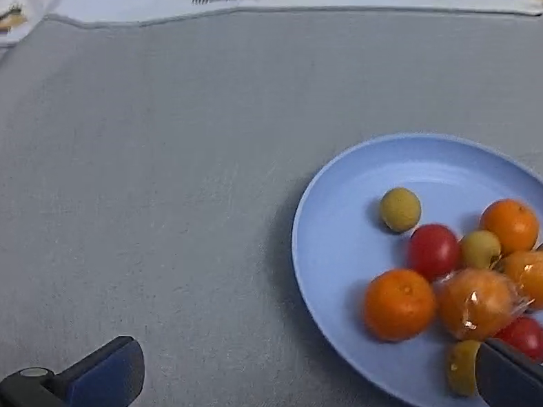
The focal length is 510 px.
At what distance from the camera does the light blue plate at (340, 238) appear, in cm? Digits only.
30.5
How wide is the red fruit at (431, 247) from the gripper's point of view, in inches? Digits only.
1.2
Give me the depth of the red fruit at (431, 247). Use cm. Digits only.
28.8
